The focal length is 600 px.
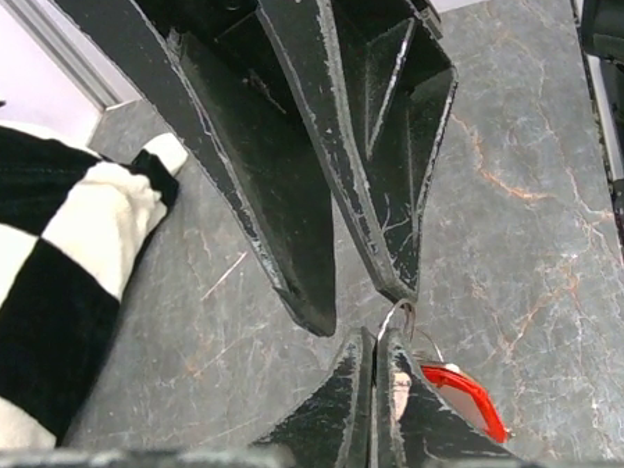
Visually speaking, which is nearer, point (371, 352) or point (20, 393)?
point (371, 352)

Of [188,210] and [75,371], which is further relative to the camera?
[188,210]

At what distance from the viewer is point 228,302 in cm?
62.0

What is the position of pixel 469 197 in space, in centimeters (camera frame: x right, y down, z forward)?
(15.2, -3.5, 56.8)

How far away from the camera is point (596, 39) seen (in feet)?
1.50

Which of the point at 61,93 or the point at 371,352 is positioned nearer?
the point at 371,352

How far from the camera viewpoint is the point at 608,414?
0.39 meters

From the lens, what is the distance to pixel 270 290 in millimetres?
604

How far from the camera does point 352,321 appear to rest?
0.54m

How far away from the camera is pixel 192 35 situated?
168 mm

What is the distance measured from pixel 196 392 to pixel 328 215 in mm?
426

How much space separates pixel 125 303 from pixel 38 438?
7.21 inches

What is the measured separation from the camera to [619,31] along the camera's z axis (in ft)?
1.44

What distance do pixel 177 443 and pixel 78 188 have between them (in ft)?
0.90

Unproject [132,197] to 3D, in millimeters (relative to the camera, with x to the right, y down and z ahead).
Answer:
(-192, -38, 683)

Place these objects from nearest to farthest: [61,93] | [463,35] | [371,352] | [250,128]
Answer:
[371,352], [250,128], [463,35], [61,93]

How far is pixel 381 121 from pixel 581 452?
1.101 feet

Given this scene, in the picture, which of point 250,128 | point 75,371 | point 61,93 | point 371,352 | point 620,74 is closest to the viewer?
point 371,352

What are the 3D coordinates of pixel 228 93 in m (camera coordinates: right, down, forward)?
(-0.022, -0.039, 0.172)

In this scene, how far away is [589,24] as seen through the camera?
455 mm

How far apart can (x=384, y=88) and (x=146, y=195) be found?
573mm

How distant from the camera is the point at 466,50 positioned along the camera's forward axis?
705 mm
